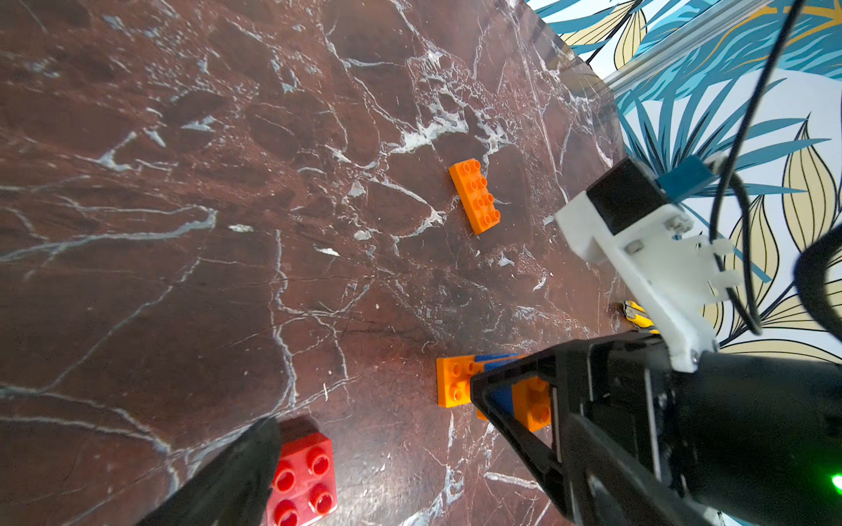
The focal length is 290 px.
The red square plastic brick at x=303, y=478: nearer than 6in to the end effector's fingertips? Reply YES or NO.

YES

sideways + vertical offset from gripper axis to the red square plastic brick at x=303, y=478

left: 2.2in; down: 2.4in

